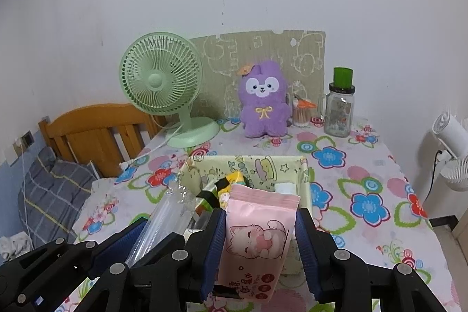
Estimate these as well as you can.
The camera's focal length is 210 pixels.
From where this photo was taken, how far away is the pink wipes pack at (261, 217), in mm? 115 millimetres from the camera.
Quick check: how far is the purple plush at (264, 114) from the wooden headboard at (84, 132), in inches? Around 33.9 inches, point to point.
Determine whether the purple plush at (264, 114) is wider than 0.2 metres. No
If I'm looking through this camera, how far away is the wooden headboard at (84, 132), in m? I'd say 0.743 metres.
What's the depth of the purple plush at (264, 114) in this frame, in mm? Roughly 550 millimetres from the viewpoint.
